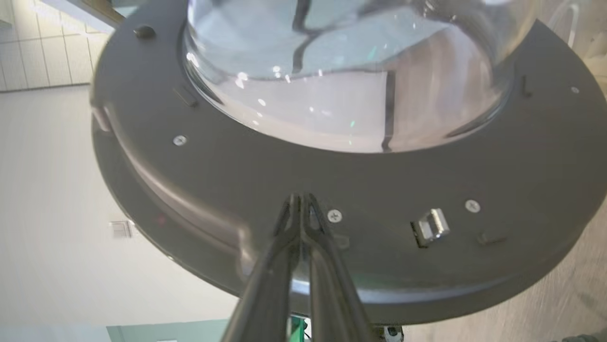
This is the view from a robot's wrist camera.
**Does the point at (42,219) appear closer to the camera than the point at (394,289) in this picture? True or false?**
false

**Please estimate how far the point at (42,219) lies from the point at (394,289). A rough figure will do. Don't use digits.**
two thousand one hundred fifty-six millimetres

